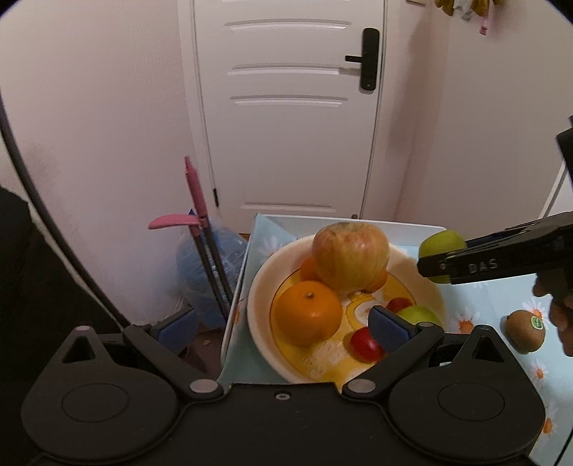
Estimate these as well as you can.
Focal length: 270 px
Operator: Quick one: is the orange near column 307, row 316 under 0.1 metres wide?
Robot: Yep.
